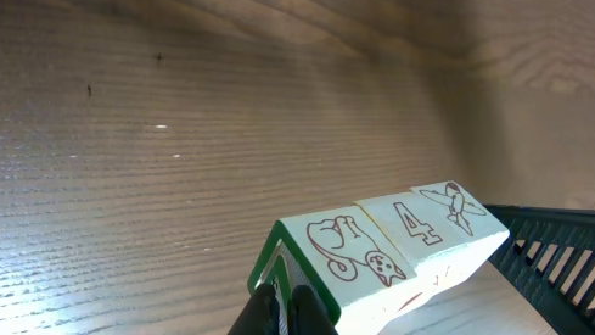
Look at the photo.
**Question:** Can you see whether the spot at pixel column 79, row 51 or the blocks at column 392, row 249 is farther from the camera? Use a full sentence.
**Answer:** Comparing the spot at pixel column 79, row 51 with the blocks at column 392, row 249, the object at greater depth is the spot at pixel column 79, row 51.

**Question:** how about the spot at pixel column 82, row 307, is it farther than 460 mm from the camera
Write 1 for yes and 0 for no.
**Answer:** 0

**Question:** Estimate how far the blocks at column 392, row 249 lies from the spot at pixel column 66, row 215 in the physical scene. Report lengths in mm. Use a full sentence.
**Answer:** The blocks at column 392, row 249 lie at a distance from the spot at pixel column 66, row 215 of about 151 mm.

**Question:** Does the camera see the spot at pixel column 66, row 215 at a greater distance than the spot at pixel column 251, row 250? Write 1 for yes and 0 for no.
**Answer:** 0

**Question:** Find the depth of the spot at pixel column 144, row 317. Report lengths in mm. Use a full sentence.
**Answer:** The spot at pixel column 144, row 317 appears at a camera distance of 209 mm.

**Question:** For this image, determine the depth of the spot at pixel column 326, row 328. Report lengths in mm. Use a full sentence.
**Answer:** The image puts the spot at pixel column 326, row 328 at a depth of 71 mm.

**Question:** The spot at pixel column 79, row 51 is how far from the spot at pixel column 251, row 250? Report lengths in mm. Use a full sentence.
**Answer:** The straight-line distance between the spot at pixel column 251, row 250 and the spot at pixel column 79, row 51 is 146 mm.

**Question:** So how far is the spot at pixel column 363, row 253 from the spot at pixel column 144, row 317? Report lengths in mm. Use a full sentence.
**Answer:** The Euclidean distance from the spot at pixel column 363, row 253 to the spot at pixel column 144, row 317 measures 157 mm.

